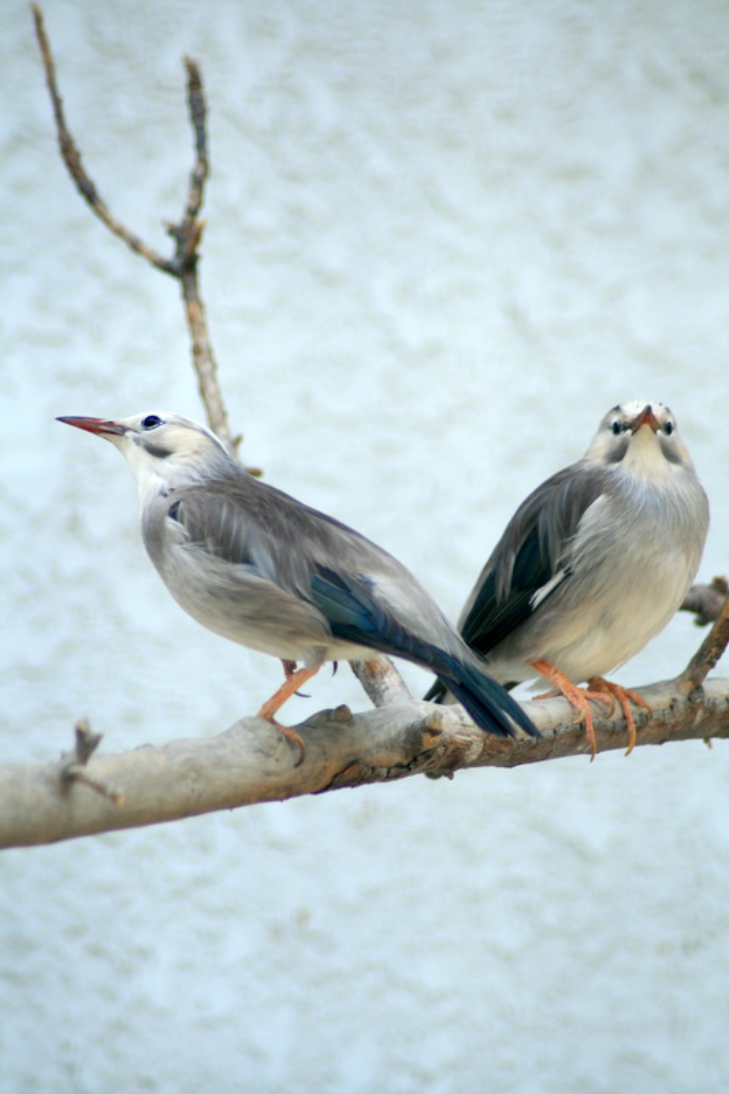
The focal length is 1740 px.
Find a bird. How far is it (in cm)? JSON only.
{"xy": [283, 569], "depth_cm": 64.6}
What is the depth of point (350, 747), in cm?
64.0
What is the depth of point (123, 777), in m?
0.557
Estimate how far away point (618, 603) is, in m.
0.766
